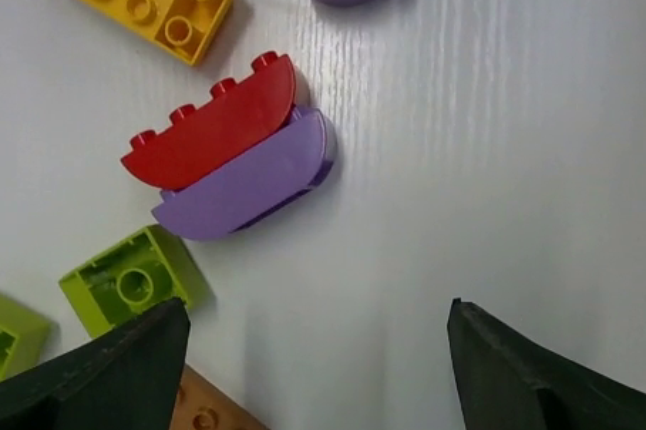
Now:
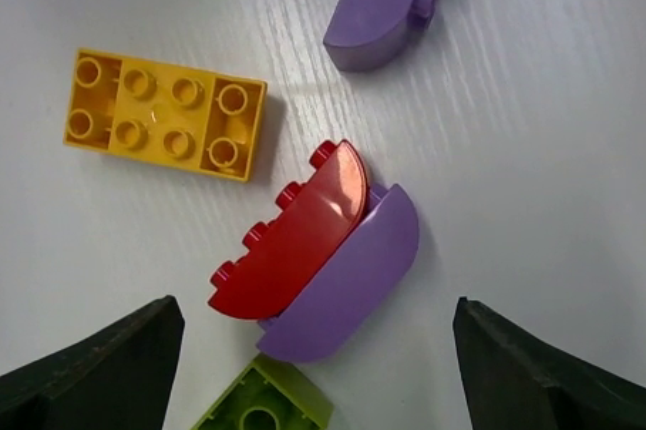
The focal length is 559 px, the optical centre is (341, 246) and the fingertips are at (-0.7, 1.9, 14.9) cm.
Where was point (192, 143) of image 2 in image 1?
[154, 12]
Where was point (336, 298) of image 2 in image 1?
[234, 192]
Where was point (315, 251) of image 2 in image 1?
[227, 145]
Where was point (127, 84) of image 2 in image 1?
out of view
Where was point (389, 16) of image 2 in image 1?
out of view
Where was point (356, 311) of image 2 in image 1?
[247, 208]
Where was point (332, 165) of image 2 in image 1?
[268, 74]
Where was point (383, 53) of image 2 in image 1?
out of view
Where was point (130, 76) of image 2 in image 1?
out of view
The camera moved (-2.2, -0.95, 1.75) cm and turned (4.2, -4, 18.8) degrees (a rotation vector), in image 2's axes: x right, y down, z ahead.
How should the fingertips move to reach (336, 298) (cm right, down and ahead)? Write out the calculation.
In image 1: (234, 192)
Lens distortion: small
With the camera's turn undone = (234, 192) rotated by (-4.2, 4, -18.8) degrees = (269, 263)
Parallax in x = 269 - 336 = -67 px
Pixels from centre = 269 - 341 = -72 px
Depth = (focal length * move right - pixels from centre * move ahead) / parallax = (559 * (-2.2) - (-72) * 1.75) / (-67) = (-1229.8 - (-126)) / (-67) = -1103.8 / (-67) = 16.5 cm
Right of the camera = (x - centre x) * depth / focal length = (336 - 341) * 16.5 / 559 = -0.1 cm
Down from the camera = (y - centre y) * depth / focal length = (298 - 246) * 16.5 / 559 = 1.5 cm
From the fingertips = (right, down, depth) - fingertips = (-0.1, 1.5, 16.5) - (-0.7, 1.9, 14.9) = (0.6, -0.4, 1.6) cm
Between the fingers? maybe
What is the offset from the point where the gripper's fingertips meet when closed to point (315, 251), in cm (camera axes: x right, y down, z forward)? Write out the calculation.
In image 1: (227, 145)
Lens distortion: small
With the camera's turn undone = (227, 145) rotated by (-4.2, 4, -18.8) degrees = (248, 222)
Parallax in x = 248 - 315 = -67 px
Pixels from centre = 248 - 341 = -93 px
Depth = (focal length * move right - pixels from centre * move ahead) / parallax = (559 * (-2.2) - (-93) * 1.75) / (-67) = (-1229.8 - (-162.75)) / (-67) = -1067.05 / (-67) = 15.9 cm
Right of the camera = (x - centre x) * depth / focal length = (315 - 341) * 15.9 / 559 = -0.7 cm
Down from the camera = (y - centre y) * depth / focal length = (251 - 246) * 15.9 / 559 = 0.1 cm
From the fingertips = (right, down, depth) - fingertips = (-0.7, 0.1, 15.9) - (-0.7, 1.9, 14.9) = (0.0, -1.8, 1.0) cm
Between the fingers? no
